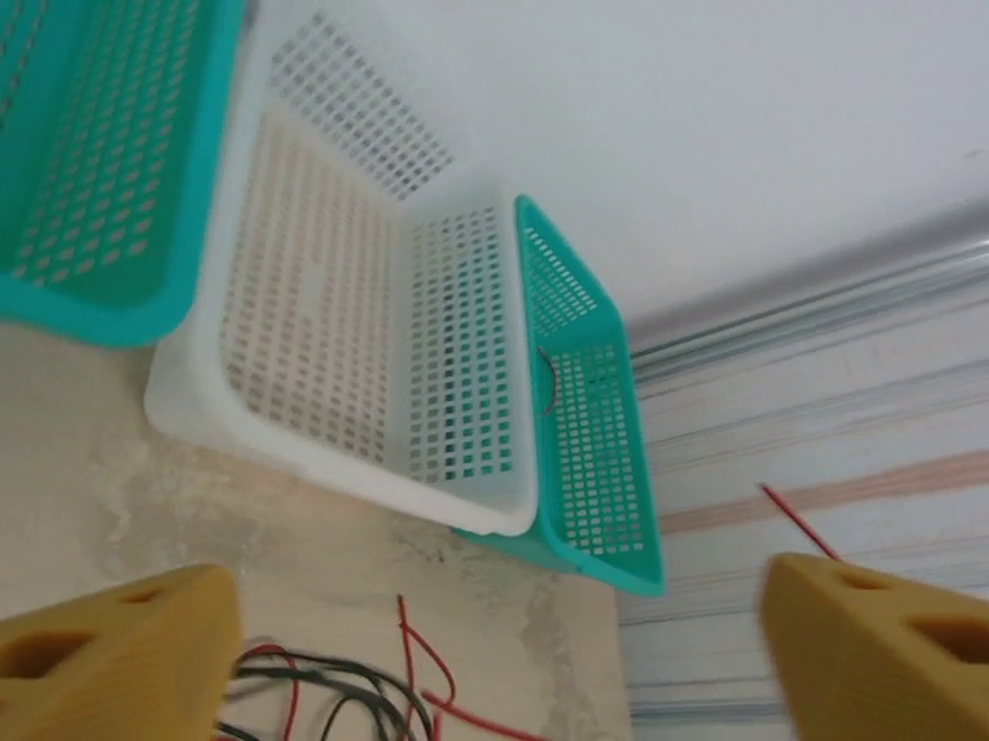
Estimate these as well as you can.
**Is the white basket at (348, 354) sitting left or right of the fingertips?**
That's left.

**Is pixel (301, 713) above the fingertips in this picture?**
No.

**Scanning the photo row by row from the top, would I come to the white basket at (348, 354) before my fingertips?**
Yes.

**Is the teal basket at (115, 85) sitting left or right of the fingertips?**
That's left.

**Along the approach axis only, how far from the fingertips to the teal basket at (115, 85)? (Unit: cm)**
25.4 cm in the pointing direction.

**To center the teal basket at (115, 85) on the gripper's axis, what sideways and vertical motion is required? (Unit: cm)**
Aligning the claw with the teal basket at (115, 85) in gripper coordinates takes 18.7 cm to the left and 6.8 cm up.

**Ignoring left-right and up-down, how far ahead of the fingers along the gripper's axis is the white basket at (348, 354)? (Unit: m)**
0.334 m along the approach axis.

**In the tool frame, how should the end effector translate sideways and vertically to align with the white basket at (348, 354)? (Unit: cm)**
Go 10.7 cm to the left and 11.5 cm down.

